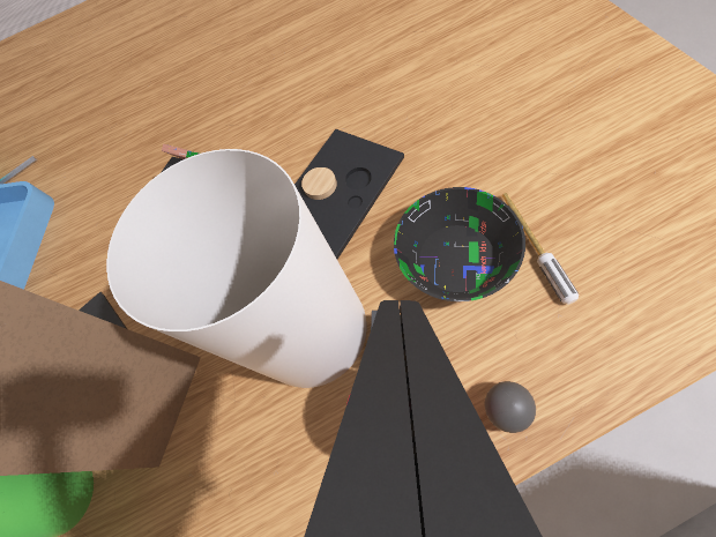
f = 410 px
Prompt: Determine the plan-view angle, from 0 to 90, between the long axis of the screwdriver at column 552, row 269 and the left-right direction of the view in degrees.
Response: 71

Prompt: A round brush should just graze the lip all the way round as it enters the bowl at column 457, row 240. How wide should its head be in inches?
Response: 4.8

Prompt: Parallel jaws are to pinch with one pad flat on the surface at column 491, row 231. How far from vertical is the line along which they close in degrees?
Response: 58

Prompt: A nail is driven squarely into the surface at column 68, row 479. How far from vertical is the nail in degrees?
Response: 84

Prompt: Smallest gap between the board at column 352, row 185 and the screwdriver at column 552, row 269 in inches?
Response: 5.2

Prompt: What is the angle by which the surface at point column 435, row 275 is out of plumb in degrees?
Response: 89

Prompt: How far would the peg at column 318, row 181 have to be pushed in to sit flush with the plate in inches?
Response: 0.4

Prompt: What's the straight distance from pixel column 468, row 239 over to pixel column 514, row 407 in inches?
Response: 7.2

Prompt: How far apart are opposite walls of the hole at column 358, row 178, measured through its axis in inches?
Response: 1.3

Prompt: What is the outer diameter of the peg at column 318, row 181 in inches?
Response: 1.7

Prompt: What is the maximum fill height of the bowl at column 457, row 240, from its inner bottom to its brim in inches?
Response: 1.6

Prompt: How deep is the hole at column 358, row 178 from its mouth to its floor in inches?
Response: 0.3

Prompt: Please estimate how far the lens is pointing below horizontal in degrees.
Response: 63

